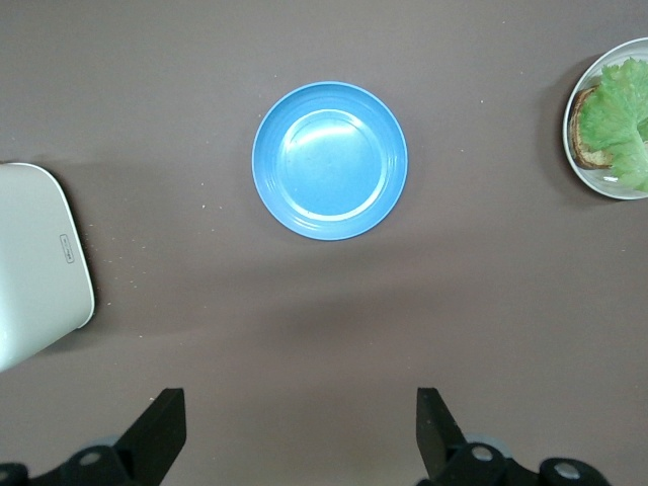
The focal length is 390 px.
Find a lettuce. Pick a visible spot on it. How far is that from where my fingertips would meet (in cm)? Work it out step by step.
Where the fingertips would meet: pixel (302, 395), depth ≈ 16.4 cm
Lettuce: pixel (613, 122), depth ≈ 47.8 cm
Ahead = object depth - fingertip depth = 47.8 - 16.4 = 31.4 cm
Right of the fingertips ≈ 36.2 cm
Down from the fingertips ≈ -21.6 cm
Distance = sqrt(ahead^2 + right^2 + down^2) = sqrt(31.4^2 + 36.2^2 + (-21.6)^2) = 52.6 cm
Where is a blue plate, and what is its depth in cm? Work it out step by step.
Pixel: (329, 152)
Edge pixels: (329, 82), (329, 239)
Apparent size = 239 - 82 = 157 px
True size ≈ 19.8 cm
Depth = focal length * true size / apparent size = 390 * 19.8 / 157 = 49.2 cm
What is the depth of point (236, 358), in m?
0.576
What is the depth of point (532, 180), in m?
0.532
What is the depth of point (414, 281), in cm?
55.7
